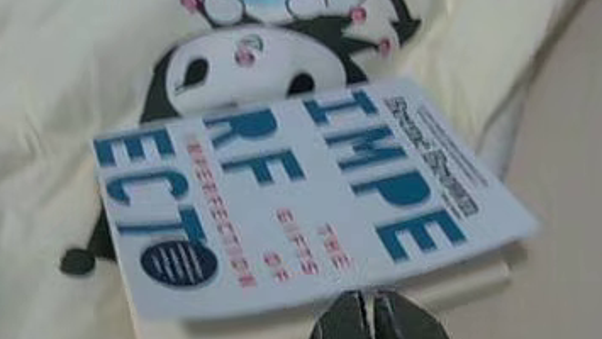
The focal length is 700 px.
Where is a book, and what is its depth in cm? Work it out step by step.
Position in the image: (295, 199)
Edge pixels: (112, 240), (480, 160)
Size in the image = sqrt((480 - 112)^2 + (240 - 160)^2) = 377 px
Real size: about 19.4 cm
Depth = focal length * real size / size in the image = 700 * 19.4 / 377 = 36.0 cm
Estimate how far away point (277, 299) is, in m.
0.31
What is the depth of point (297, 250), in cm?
33.0
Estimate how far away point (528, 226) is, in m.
0.34
